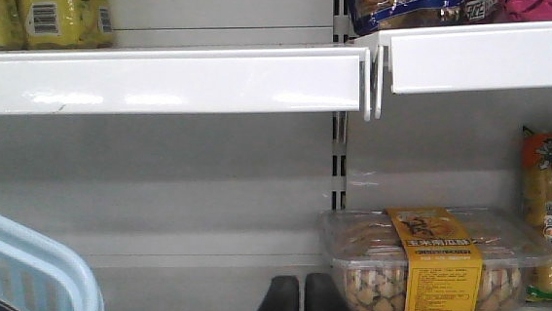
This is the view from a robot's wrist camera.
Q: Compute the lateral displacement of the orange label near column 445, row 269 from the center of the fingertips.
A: 14.9 cm to the right
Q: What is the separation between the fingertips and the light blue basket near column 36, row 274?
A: 23.2 cm
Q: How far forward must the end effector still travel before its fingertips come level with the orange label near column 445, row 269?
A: 31.9 cm
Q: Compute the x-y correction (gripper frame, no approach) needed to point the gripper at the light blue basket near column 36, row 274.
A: 15.6 cm to the left and 8.0 cm down
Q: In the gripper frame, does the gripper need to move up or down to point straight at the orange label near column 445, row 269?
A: down
